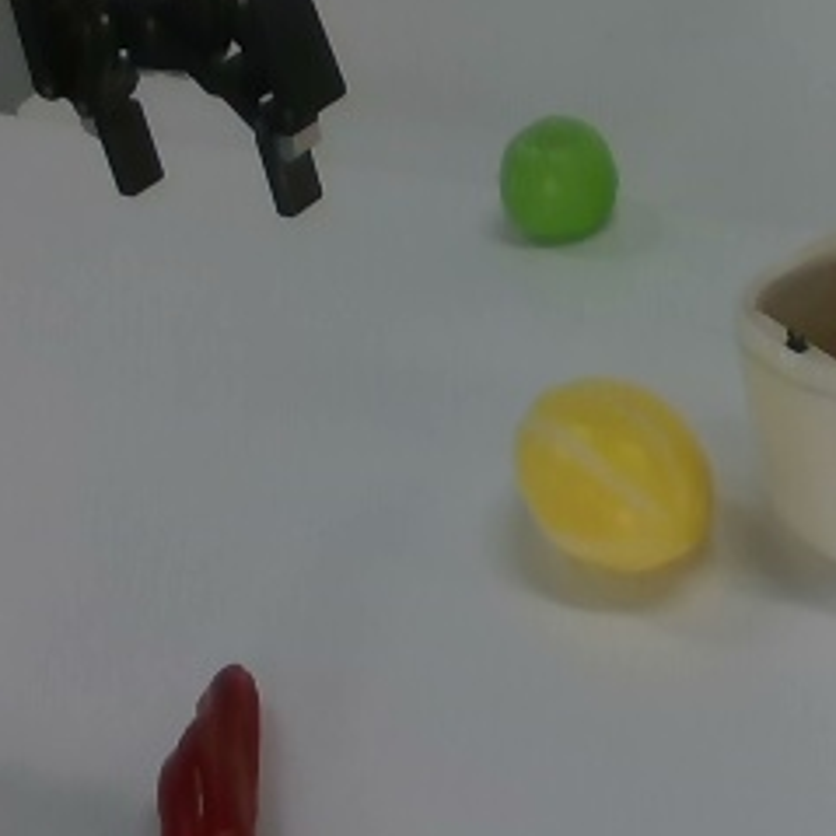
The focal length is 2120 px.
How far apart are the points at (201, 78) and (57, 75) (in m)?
0.09
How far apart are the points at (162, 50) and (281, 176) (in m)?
0.07
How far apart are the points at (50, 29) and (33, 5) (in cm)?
1.4
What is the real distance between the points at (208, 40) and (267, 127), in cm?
4.1
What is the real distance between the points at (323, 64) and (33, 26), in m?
0.14
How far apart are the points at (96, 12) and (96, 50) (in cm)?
2.2
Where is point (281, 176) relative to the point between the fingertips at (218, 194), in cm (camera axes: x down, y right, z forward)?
-0.5, 3.4, -4.1
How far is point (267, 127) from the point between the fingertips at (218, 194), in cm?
6.9
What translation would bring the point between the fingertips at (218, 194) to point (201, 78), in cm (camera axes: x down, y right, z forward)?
-4.2, 0.6, -5.9
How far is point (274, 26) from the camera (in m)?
0.81
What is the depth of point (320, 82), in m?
0.83
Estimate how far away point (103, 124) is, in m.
0.89
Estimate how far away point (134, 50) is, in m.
0.85
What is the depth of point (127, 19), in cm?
84.4
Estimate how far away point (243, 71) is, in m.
0.83
